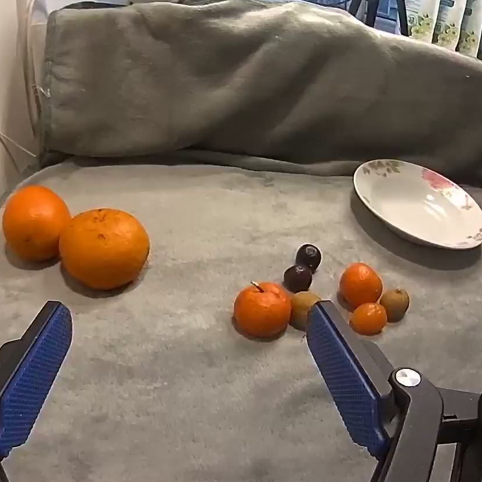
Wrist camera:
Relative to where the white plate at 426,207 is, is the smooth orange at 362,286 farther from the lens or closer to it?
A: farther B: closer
B: closer
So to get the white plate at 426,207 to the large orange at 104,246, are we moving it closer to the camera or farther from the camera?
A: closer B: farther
A: closer
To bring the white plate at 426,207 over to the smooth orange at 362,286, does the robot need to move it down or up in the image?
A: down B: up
A: down
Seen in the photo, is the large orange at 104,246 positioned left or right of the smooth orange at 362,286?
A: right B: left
B: left
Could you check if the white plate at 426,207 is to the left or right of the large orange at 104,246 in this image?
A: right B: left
A: right
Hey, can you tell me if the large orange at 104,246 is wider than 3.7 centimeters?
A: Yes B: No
A: Yes
